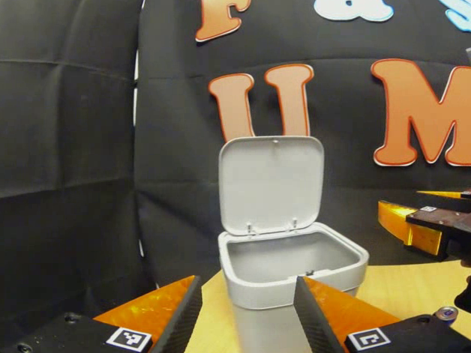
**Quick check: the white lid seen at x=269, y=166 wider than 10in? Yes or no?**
no

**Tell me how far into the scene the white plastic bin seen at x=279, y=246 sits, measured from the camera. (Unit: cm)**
about 50.4cm

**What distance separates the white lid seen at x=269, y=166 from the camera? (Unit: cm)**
about 47.3cm

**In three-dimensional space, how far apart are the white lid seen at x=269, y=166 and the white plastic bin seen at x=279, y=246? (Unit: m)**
about 0.208m

